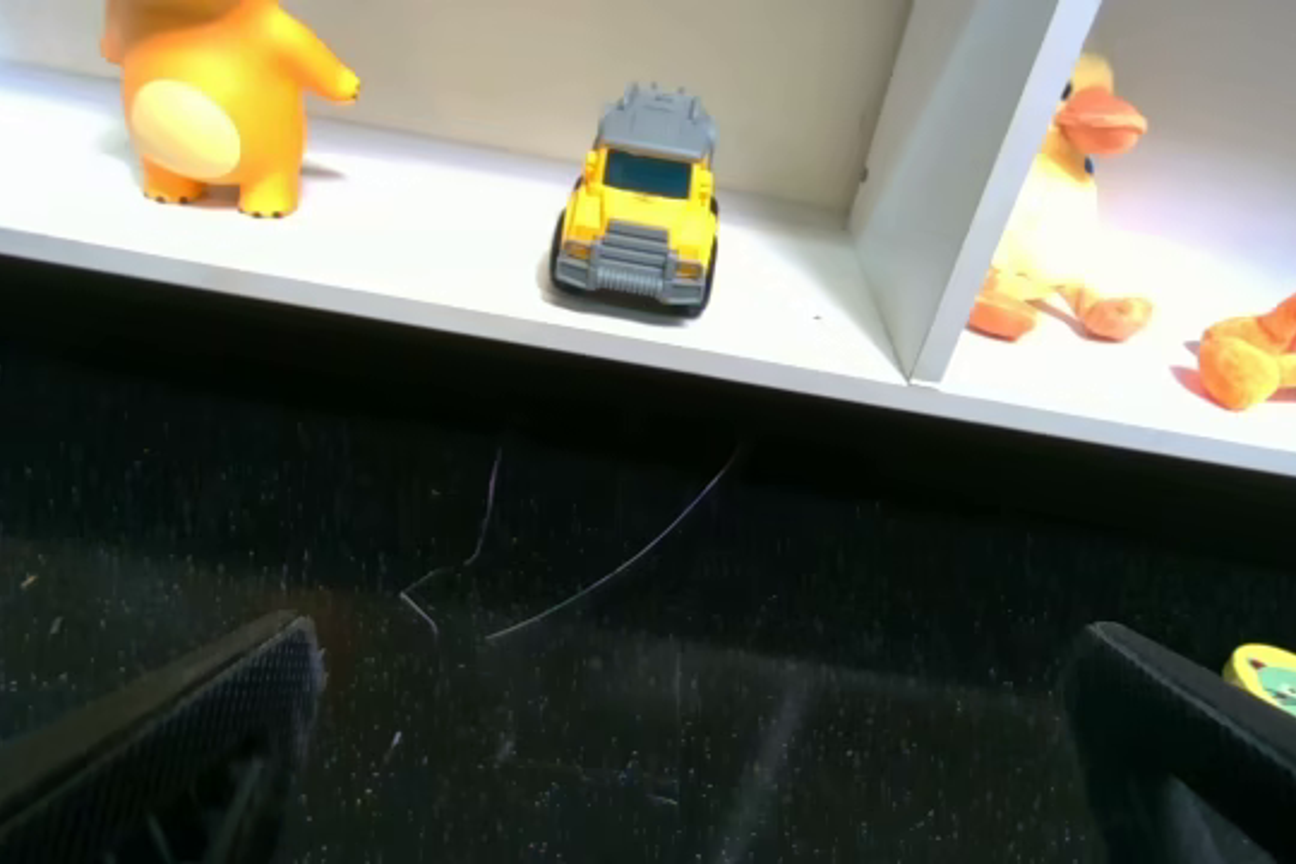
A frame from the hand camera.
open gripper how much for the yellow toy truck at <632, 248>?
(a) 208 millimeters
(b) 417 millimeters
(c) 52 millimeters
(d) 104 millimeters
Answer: c
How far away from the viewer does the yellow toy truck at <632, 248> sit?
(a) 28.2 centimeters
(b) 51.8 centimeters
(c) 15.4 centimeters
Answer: a
